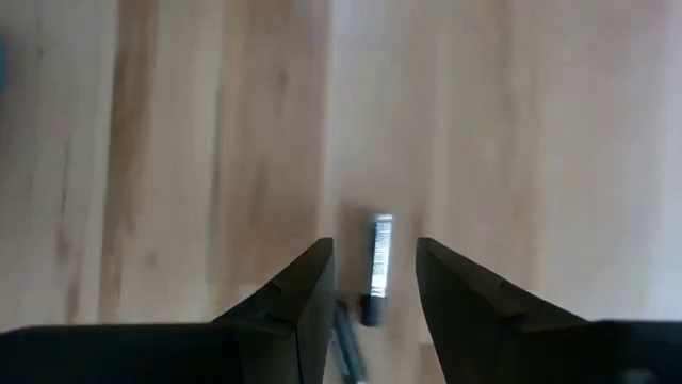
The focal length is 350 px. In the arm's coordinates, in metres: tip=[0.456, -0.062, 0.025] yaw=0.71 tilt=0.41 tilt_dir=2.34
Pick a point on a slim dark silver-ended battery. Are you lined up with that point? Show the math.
Slim dark silver-ended battery: pixel (375, 266)
Where the gripper would land: (375, 244)
Gap right in the picture: about 0.001 m
Gap up in the picture: about -0.008 m
Picture right, in the arm's axes = (cos(yaw), sin(yaw)) = (cos(0.71), sin(0.71)) = (0.758, 0.652)
Picture up, in the arm's axes = (-sin(yaw), cos(yaw)) = (-0.652, 0.758)
Move = gap right * picture right + gap up * picture up = 0.001 * (0.758, 0.652) + (-0.008) * (-0.652, 0.758) = (0.006, -0.005) m
New position = tip + move = (0.456, -0.062) + (0.006, -0.005) = (0.462, -0.067) m
Distance to move = sqrt(0.006^2 + (-0.005)^2) = 0.008 m
Lined up (within 0.02 m)? 0.008 < 0.02, so yes
